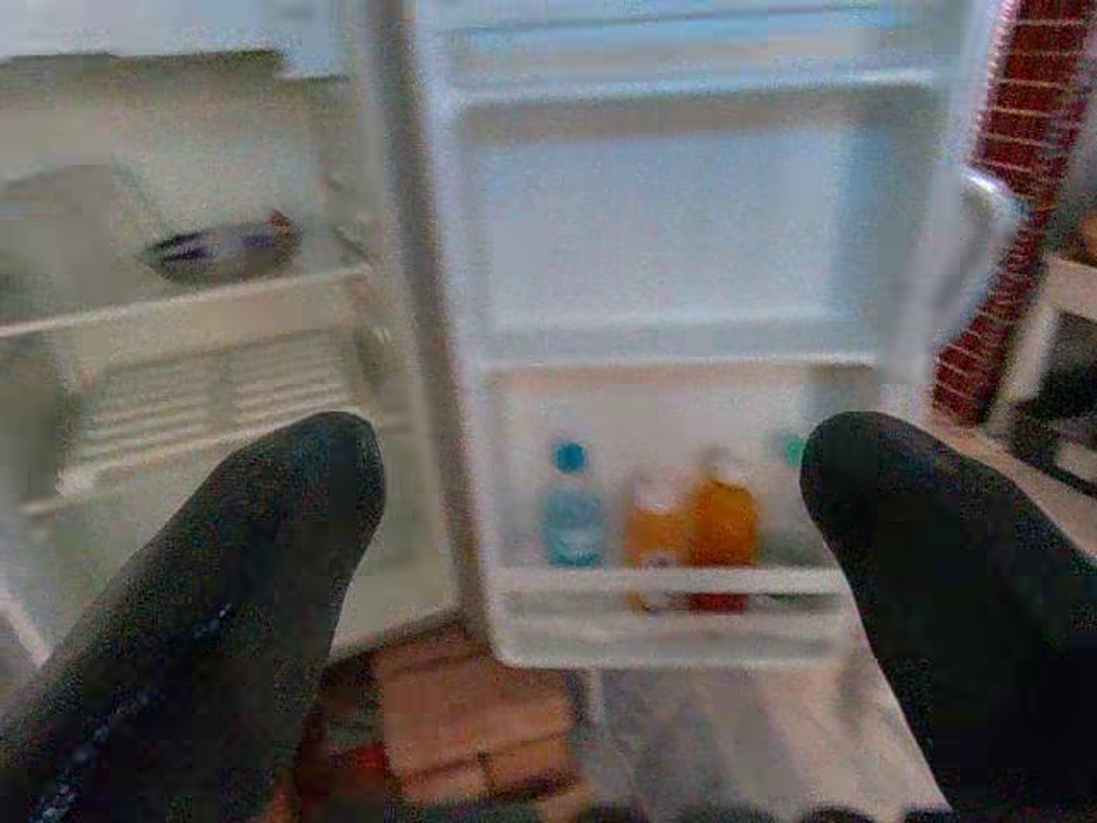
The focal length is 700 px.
The span of the small bottle located at 573,515 from edge to edge is 5.7 cm.
The small bottle located at 573,515 lies at roughly 65.6 cm from the camera.
